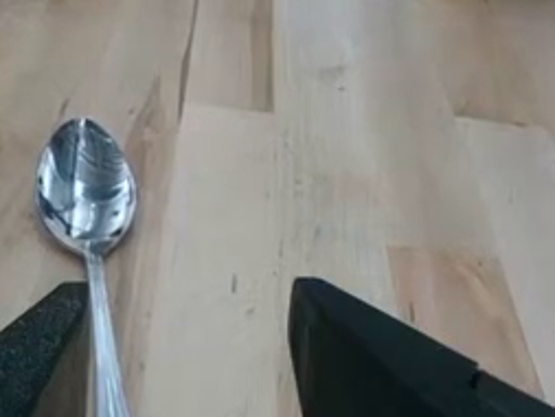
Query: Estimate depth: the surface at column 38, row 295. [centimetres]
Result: The surface at column 38, row 295 sits about 24.4 centimeters away.
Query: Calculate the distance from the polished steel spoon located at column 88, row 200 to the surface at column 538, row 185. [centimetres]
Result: Just about 19.6 centimeters.
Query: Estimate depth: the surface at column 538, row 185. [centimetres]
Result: I'd estimate 33.6 centimeters.
